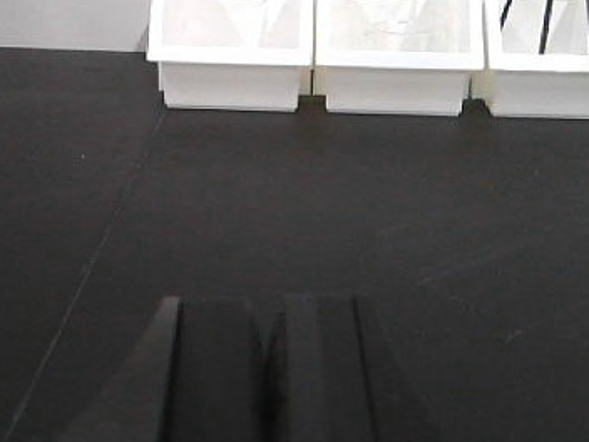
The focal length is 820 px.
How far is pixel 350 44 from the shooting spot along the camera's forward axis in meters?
0.81

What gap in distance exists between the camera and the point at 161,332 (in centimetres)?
10.7

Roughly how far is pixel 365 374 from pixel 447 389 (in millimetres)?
339

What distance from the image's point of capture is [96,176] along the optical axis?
2.075 feet

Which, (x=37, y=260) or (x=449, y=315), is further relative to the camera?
(x=37, y=260)

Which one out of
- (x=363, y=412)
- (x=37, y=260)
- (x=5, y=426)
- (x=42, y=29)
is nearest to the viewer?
(x=363, y=412)

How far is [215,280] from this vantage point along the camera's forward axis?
503 mm

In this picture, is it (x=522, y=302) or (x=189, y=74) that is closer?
(x=522, y=302)

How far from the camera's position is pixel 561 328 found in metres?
0.47

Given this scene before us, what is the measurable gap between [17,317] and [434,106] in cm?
45.1

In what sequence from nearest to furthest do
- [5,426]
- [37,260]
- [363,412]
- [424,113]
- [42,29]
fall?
[363,412], [5,426], [37,260], [424,113], [42,29]

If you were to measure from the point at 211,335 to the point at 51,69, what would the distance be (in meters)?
0.83

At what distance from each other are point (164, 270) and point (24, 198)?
148mm

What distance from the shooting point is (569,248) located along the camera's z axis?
1.820 ft

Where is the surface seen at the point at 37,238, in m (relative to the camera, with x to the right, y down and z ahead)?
(-0.169, 0.011, 0.544)

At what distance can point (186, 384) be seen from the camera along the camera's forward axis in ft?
0.32

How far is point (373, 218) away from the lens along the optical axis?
1.920 ft

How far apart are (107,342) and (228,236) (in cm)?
13.4

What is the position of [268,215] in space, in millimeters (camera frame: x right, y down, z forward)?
(-18, -4, 586)

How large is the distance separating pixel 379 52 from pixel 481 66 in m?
0.09

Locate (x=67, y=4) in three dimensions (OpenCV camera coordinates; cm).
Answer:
(-26.3, -25.1, 93.7)

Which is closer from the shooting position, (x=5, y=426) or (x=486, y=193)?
(x=5, y=426)

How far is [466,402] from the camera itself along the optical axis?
414 mm
